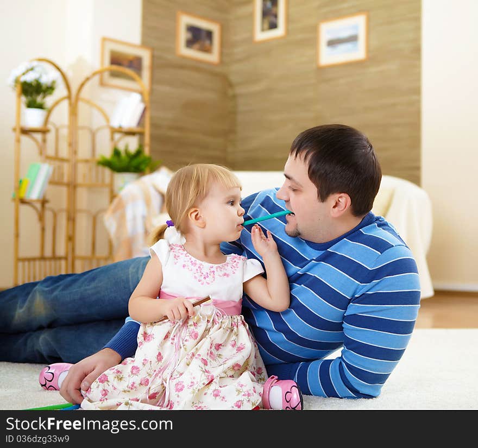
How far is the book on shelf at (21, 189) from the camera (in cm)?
432.0
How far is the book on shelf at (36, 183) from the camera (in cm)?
432.4
